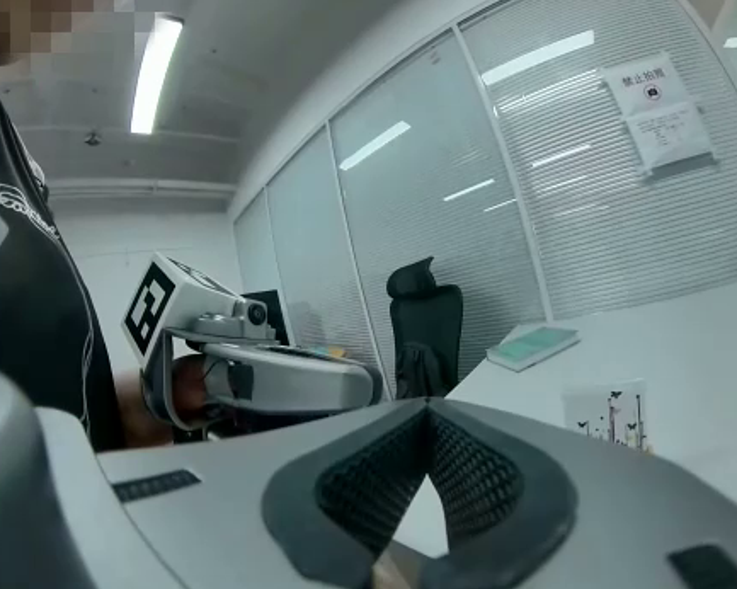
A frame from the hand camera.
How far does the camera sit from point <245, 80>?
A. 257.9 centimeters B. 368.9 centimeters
A
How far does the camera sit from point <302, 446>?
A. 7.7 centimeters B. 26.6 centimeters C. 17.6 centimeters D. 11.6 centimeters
A
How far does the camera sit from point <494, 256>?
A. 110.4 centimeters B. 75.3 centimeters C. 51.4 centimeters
A
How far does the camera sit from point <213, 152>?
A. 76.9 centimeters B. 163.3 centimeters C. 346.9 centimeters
C
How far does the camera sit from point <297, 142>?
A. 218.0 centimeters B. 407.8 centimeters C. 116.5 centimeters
A
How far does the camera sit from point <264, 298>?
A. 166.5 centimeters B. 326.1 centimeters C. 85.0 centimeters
A
